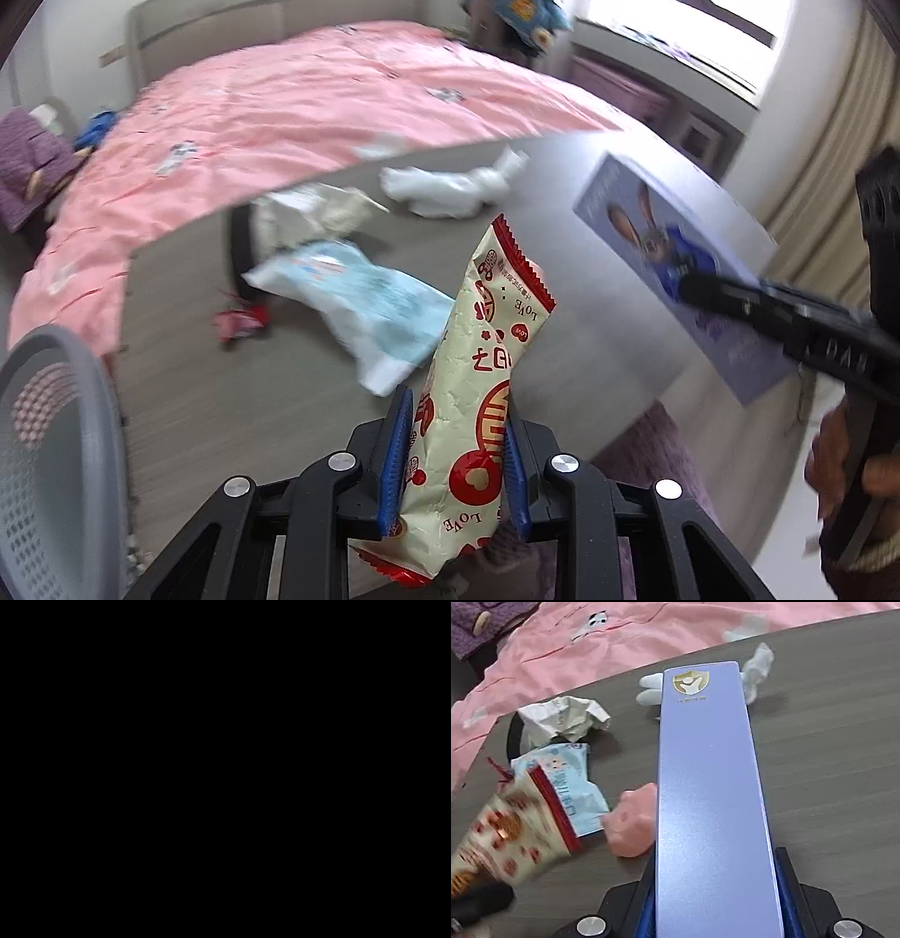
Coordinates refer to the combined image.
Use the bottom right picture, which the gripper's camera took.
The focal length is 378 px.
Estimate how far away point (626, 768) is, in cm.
28.2
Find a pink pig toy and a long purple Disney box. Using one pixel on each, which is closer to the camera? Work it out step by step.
Pink pig toy: at (629, 824), depth ≈ 20.2 cm
Long purple Disney box: at (713, 831), depth ≈ 10.1 cm
Compare the depths: 10.1 < 20.2
Closer to the camera: long purple Disney box
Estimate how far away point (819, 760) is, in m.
0.231
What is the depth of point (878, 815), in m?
0.193
